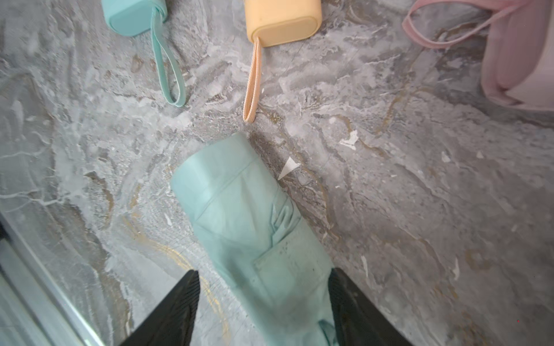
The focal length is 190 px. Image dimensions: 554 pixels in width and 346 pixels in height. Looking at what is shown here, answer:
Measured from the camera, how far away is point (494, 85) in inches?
4.99

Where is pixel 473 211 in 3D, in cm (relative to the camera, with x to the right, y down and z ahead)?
(13.6, 2.5, 12.7)

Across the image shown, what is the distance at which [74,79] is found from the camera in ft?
0.644

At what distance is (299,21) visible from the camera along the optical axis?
0.436 ft

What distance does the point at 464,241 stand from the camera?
127 mm

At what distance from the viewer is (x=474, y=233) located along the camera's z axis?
12.6 centimetres

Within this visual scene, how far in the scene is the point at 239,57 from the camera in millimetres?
163

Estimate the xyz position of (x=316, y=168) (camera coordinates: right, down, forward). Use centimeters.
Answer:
(3.7, -0.2, 14.7)

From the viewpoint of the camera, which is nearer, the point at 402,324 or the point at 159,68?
the point at 402,324

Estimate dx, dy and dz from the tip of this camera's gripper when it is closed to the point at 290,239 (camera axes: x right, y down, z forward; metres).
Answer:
(0.013, -0.014, 0.017)

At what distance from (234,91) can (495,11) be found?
7.30 inches

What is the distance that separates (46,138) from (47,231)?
0.089 m

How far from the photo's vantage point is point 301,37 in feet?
0.484

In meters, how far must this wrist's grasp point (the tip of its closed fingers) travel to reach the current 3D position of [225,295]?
0.082

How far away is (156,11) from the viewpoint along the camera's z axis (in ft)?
0.536

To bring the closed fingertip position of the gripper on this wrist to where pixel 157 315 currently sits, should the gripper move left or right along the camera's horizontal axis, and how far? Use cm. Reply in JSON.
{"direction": "left", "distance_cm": 3.9}

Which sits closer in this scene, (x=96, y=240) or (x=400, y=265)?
(x=400, y=265)

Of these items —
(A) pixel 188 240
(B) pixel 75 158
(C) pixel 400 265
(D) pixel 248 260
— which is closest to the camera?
(D) pixel 248 260

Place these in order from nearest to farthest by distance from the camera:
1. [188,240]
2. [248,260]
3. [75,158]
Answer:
[248,260], [188,240], [75,158]

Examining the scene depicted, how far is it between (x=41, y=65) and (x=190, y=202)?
24.4 centimetres

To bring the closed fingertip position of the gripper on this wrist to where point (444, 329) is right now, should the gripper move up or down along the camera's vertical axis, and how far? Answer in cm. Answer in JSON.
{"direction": "down", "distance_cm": 4.7}

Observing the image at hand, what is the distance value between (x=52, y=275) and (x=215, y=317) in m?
0.173

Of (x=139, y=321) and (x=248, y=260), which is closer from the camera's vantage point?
(x=248, y=260)

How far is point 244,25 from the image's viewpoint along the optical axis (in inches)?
6.41

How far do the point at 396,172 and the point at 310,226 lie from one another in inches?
2.76

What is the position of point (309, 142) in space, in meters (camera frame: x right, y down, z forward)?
(0.033, -0.020, 0.149)

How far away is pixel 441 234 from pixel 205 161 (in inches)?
6.35
